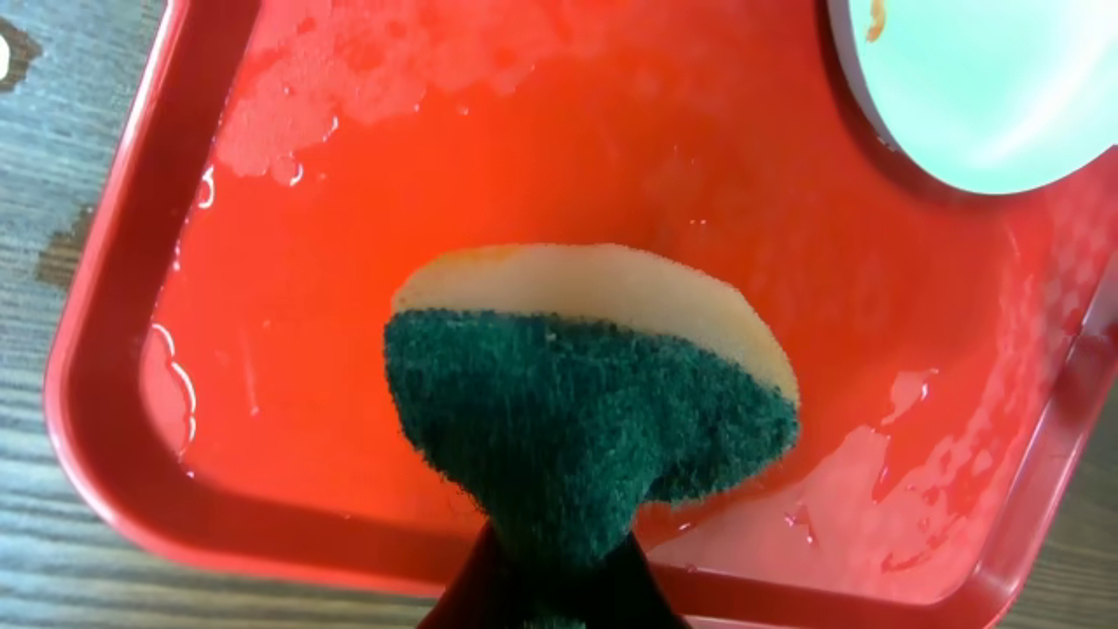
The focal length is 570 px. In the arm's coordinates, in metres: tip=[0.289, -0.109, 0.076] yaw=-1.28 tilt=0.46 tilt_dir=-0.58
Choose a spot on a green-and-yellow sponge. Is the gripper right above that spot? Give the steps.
Green-and-yellow sponge: at (586, 393)
Spot straight below the gripper: (455, 379)
Error right in the image: about -0.005 m (as if seen from straight overhead; perspective puts the point's pixel right of the landing spot)
Error up in the image: about 0.029 m (as if seen from straight overhead; perspective puts the point's pixel below the landing spot)
Image right, in the arm's axes = (cos(yaw), sin(yaw)) = (cos(-1.28), sin(-1.28)) = (0.287, -0.958)
Image up, in the arm's axes = (-sin(yaw), cos(yaw)) = (0.958, 0.287)
Move = error right * image right + error up * image up = -0.005 * (0.287, -0.958) + 0.029 * (0.958, 0.287) = (0.026, 0.013) m
Target = tip + move = (0.289, -0.109) + (0.026, 0.013) = (0.315, -0.096) m
Distance to move = sqrt(0.026^2 + 0.013^2) = 0.029 m
Lined up (within 0.02 m)? 0.029 >= 0.02, so no
